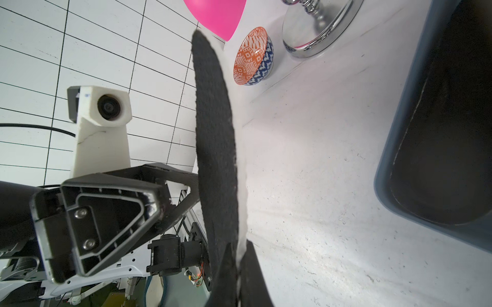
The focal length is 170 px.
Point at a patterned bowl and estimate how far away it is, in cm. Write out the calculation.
Pixel: (253, 74)
Endpoints: (252, 84), (254, 29)
Size in pixels = sqrt((254 - 252)^2 + (84 - 29)^2) = 55 px
True size: about 11.9 cm
Distance = focal length * true size / size in pixels = 170 * 11.9 / 55 = 36.8 cm
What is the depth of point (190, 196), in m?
0.147
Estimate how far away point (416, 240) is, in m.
0.175
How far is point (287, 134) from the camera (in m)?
0.334
